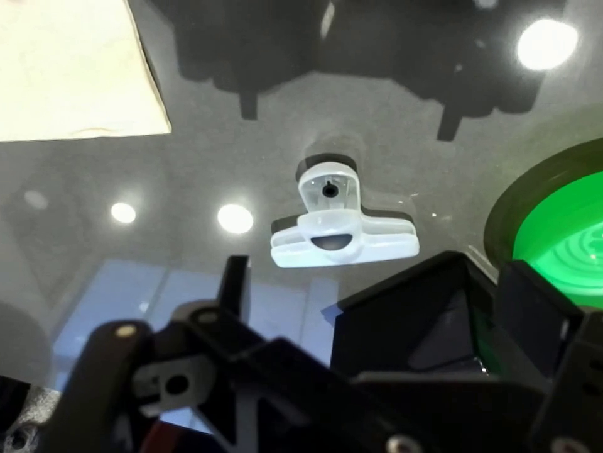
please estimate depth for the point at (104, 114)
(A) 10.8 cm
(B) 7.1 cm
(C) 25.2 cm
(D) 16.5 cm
(C) 25.2 cm
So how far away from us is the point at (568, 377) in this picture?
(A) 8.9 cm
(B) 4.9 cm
(A) 8.9 cm
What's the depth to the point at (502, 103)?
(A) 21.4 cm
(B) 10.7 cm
(A) 21.4 cm
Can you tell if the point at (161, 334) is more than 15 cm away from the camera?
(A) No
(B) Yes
(A) No
